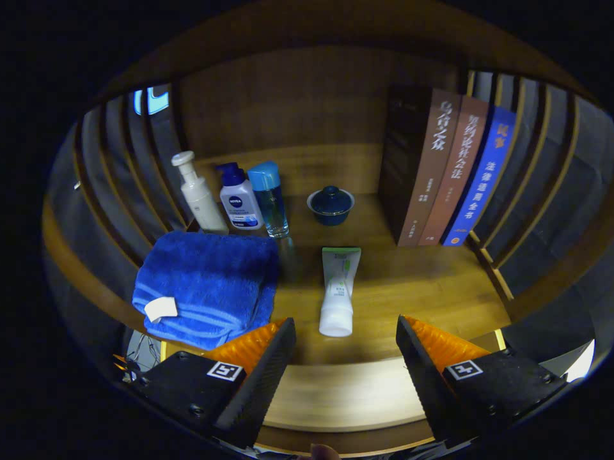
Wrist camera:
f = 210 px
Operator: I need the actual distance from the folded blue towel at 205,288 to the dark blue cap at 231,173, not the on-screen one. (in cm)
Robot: 18.7
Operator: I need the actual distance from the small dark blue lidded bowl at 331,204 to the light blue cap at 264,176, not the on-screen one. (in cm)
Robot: 11.7
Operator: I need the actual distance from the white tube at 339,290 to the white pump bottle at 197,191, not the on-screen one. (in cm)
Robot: 25.7
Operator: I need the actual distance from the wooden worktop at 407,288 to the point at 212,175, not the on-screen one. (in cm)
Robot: 43.8
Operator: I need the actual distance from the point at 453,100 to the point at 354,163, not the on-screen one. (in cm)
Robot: 24.7
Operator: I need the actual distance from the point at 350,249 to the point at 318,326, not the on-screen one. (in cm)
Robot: 13.8
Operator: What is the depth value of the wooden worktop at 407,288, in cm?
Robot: 24.3
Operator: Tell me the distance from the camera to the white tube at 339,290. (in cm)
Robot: 22.3
